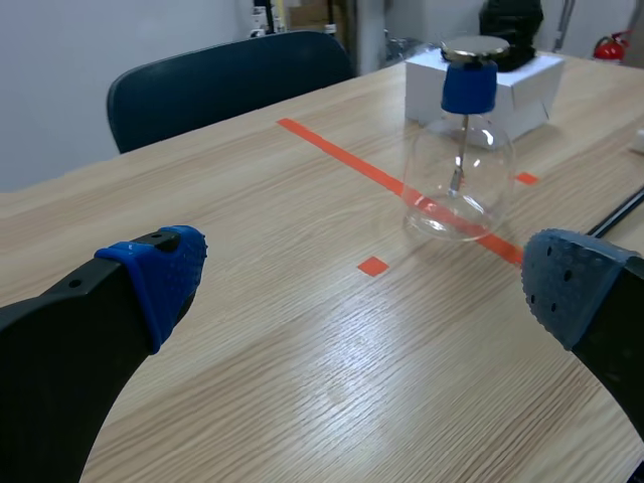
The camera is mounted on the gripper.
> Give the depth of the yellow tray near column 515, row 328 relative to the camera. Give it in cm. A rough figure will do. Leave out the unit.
Not in frame.
> camera to the spot at pixel column 493, row 295 distance pls
Give it in cm. A rough figure will do. Leave out the unit.
30
> is the spot at pixel column 307, row 347 further away than 40 cm from cam
No.
